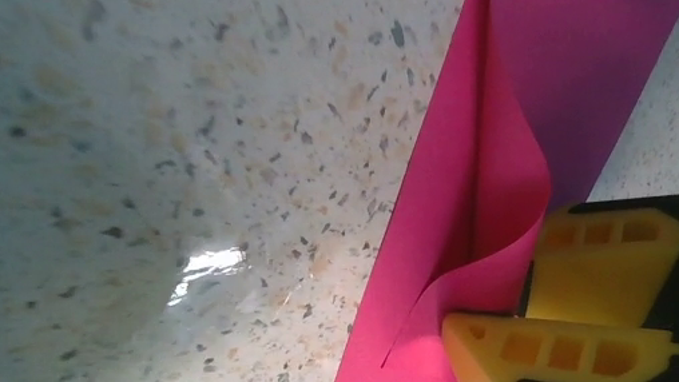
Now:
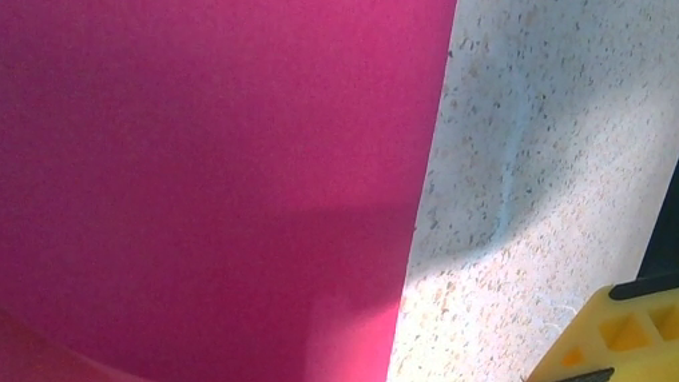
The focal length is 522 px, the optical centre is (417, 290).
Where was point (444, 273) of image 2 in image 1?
hidden
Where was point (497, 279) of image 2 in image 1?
hidden
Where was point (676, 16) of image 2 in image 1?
out of view
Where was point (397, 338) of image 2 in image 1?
hidden
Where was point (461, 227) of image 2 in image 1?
[610, 186]
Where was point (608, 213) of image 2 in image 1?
out of view
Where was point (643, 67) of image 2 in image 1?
out of view
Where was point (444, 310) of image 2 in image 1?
hidden
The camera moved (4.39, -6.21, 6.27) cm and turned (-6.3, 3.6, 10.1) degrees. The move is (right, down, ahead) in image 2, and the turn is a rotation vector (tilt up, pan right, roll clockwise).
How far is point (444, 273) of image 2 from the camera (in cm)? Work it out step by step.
In image 1: hidden, so can't triangulate
Estimated depth ≈ 15.6 cm
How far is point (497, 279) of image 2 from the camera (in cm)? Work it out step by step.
In image 1: hidden, so can't triangulate
Estimated depth ≈ 19.8 cm
